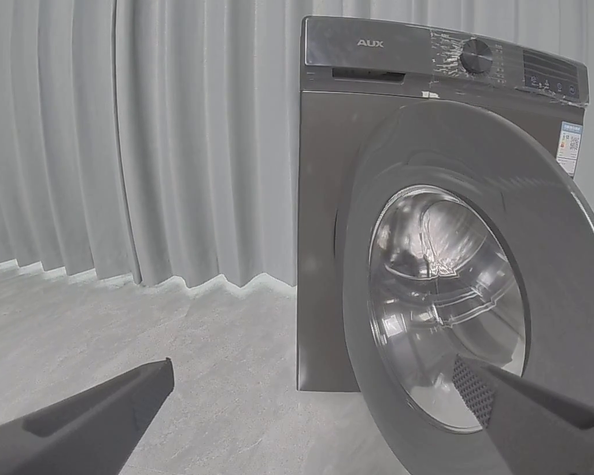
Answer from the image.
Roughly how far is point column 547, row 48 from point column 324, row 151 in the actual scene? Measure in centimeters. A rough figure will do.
114 cm
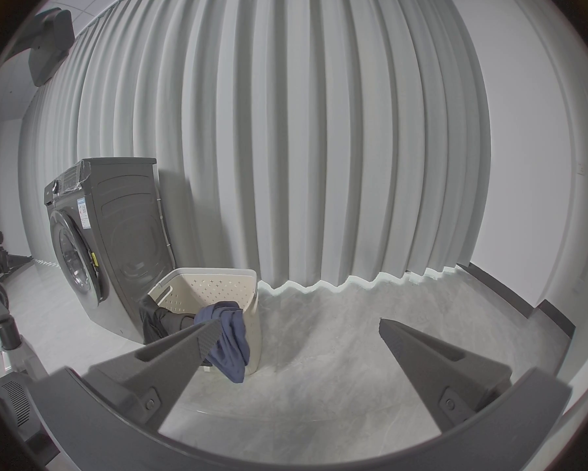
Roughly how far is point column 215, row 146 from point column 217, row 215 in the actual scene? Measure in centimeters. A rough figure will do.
40 cm
